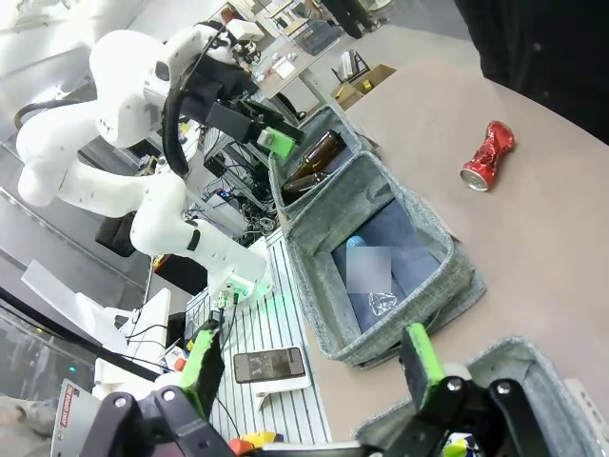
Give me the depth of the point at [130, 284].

412.5 cm.

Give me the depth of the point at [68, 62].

323.8 cm.

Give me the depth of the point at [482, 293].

41.0 cm.

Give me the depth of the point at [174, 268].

223.3 cm.

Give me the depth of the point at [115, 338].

92.9 cm.

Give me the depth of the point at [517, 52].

51.9 cm.

